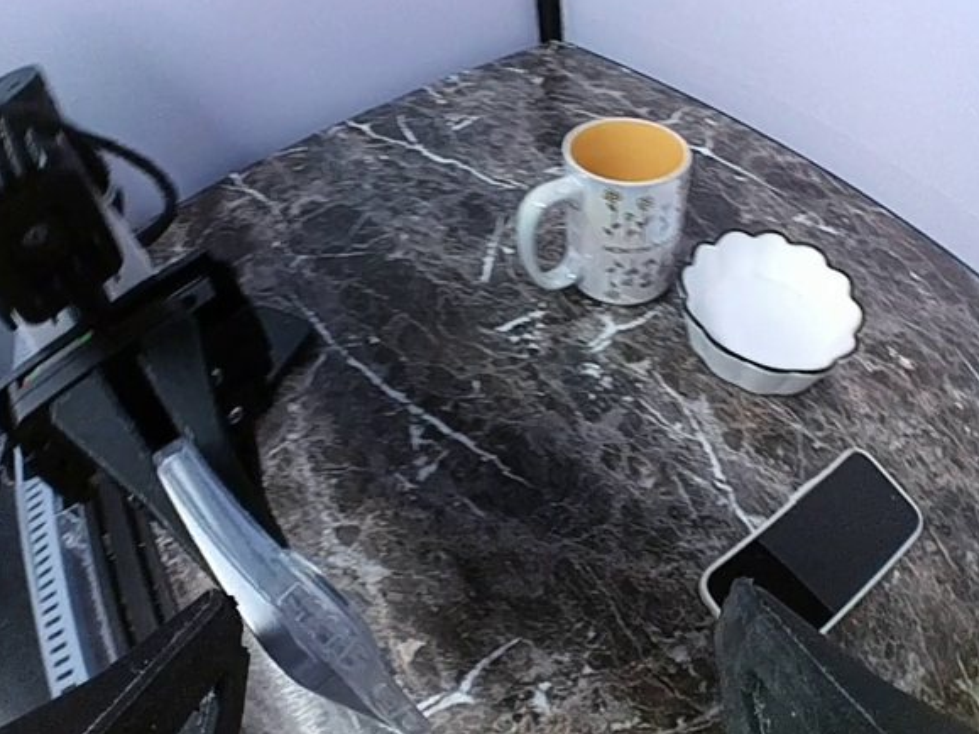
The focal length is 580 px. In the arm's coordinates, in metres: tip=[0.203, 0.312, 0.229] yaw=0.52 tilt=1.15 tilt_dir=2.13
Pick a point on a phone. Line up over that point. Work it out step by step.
Phone: pixel (853, 521)
Going straight down, the gripper lands at: (518, 710)
Gap right in the image ≈ 0.209 m
Gap up in the image ≈ 0.083 m
Image right, in the arm's axes = (cos(yaw), sin(yaw)) = (cos(0.52), sin(0.52)) = (0.868, 0.497)
Image up, in the arm's axes = (-sin(yaw), cos(yaw)) = (-0.497, 0.868)
Move = gap right × image right + gap up × image up = 0.209 × (0.868, 0.497) + 0.083 × (-0.497, 0.868) = (0.140, 0.176) m
Target = tip + move = (0.203, 0.312) + (0.140, 0.176) = (0.343, 0.488) m
Distance to move = √(0.140² + 0.176²) = 0.225 m
Lined up already (within 0.02 m)? 0.225 ≥ 0.02, so no
